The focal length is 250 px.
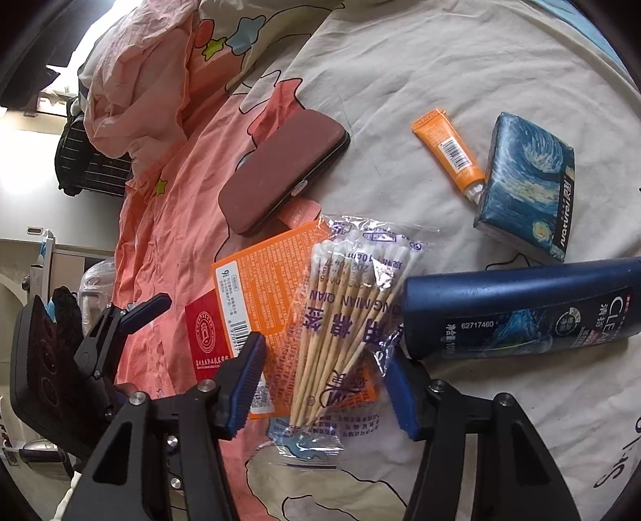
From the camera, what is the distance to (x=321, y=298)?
106mm

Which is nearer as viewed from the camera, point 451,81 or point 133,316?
point 451,81

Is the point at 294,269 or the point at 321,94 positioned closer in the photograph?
the point at 294,269

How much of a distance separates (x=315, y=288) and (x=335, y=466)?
0.135 meters

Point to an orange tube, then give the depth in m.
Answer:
[449, 152], 0.107 m

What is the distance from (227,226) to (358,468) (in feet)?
0.731

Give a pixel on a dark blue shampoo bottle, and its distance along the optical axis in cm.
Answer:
(521, 309), 6.4 cm

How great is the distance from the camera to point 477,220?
3.38 inches

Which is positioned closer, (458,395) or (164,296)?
(458,395)

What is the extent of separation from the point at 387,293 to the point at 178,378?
25.6 centimetres

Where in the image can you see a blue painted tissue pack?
(529, 180)

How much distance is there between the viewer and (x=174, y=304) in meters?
0.262

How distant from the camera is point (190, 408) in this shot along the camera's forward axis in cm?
6.2

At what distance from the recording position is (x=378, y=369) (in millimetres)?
105

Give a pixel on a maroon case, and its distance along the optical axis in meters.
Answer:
(285, 168), 0.155 meters

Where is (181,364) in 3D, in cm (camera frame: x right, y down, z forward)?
(-15.5, 10.0, 22.9)

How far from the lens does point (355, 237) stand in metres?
0.108

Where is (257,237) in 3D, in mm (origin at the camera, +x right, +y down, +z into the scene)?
(-51, -29, 189)

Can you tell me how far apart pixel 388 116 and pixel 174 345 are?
292mm

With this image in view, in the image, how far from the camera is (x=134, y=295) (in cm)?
38.7

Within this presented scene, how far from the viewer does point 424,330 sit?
0.084m
